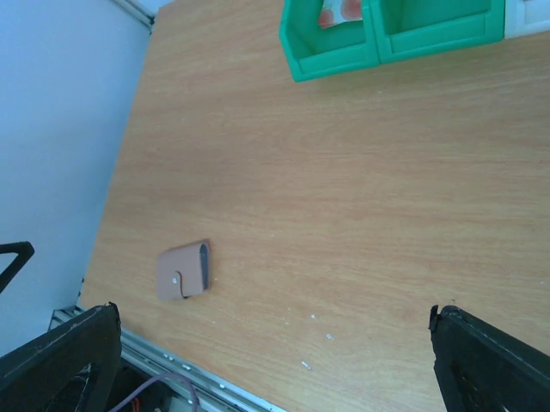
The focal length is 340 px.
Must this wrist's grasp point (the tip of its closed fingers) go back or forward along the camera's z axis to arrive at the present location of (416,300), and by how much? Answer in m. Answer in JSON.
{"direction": "forward", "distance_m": 0.246}

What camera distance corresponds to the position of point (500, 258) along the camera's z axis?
309 mm

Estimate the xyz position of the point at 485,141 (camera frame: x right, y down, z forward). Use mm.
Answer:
(216, -63, 339)

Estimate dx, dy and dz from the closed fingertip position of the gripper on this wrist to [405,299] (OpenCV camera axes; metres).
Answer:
(0.136, 0.066, 0.252)

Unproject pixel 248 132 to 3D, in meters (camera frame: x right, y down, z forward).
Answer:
(-0.037, -0.112, 0.532)

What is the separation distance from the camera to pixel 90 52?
29.74 inches

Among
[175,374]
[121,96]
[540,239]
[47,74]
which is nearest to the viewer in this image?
[540,239]

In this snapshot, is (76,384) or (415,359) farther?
(415,359)

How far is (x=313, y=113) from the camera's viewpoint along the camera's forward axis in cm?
47.0

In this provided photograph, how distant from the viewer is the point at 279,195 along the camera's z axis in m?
0.469

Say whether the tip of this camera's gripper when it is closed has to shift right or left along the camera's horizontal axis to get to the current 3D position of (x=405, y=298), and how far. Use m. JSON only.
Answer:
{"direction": "right", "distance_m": 0.136}

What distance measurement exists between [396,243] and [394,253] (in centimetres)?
1.1

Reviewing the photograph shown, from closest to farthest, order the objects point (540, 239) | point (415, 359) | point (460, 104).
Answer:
1. point (540, 239)
2. point (415, 359)
3. point (460, 104)

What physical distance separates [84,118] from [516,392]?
0.866 metres

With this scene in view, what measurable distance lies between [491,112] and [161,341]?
1.783ft

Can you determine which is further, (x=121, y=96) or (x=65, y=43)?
(x=121, y=96)

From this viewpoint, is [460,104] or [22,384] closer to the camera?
[22,384]

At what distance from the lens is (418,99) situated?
38.9 cm

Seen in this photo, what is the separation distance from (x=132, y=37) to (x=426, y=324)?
888 mm

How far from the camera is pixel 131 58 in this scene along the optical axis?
0.833 metres

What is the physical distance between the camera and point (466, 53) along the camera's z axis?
14.59 inches

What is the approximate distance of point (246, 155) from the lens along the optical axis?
0.524m

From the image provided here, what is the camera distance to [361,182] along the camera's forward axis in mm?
406

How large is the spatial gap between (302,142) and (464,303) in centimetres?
27.4

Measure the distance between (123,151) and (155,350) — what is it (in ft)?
1.400

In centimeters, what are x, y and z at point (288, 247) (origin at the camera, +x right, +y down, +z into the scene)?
(2.1, 5.8, 44.2)

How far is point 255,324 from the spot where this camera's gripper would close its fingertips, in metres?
0.369
